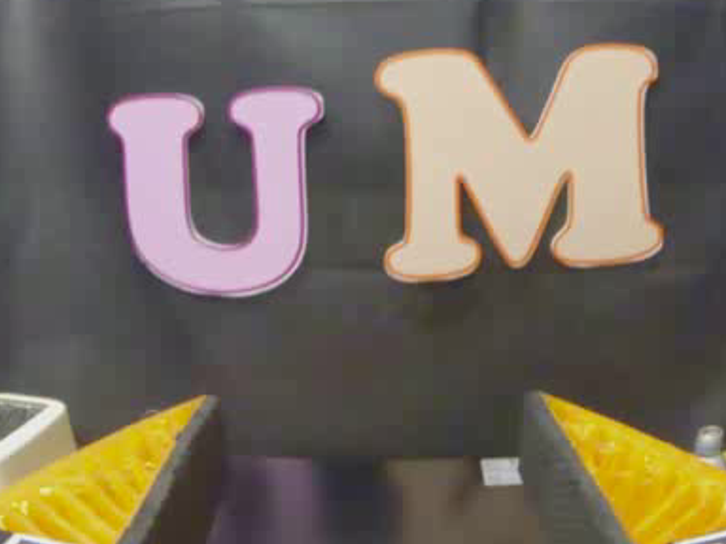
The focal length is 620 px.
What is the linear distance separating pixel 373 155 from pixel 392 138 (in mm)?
33

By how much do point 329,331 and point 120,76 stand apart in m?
0.478

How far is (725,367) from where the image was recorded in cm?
72.5

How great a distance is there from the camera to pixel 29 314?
0.802m

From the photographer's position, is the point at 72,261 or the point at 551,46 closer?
the point at 551,46

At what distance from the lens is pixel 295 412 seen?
781mm

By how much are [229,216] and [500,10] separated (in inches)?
17.85

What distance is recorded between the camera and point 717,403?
2.403 ft

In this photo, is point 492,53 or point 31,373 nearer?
point 492,53

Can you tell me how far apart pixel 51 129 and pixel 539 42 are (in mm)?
674

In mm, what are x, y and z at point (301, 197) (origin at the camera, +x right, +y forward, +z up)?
(-75, 741, 102)

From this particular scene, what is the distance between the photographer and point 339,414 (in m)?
0.776

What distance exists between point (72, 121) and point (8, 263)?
255 millimetres

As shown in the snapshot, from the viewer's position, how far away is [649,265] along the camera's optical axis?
2.343ft

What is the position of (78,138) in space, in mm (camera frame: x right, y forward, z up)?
(-393, 769, 194)

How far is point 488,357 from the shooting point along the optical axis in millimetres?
748

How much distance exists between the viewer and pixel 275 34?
725mm

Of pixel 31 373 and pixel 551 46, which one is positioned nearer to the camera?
pixel 551 46

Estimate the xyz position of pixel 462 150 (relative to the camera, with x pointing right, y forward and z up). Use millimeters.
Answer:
(118, 712, 163)

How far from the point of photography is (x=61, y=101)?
76.7 cm

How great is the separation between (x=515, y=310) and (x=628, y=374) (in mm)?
185
